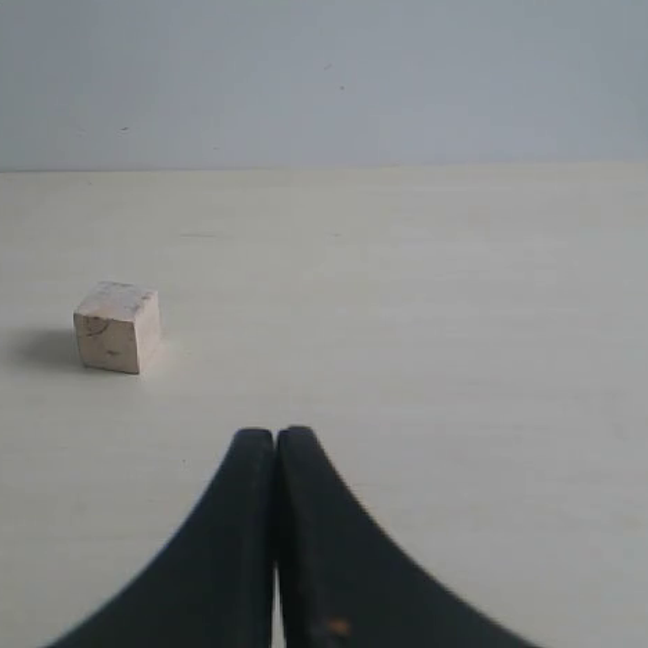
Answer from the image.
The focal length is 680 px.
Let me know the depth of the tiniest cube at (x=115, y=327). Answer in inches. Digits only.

15.7

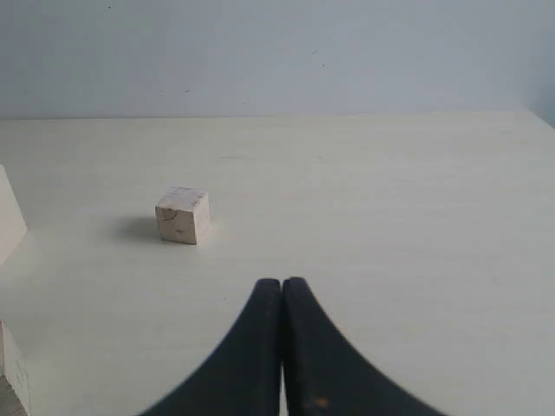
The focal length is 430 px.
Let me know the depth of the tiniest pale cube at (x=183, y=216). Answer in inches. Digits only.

15.8

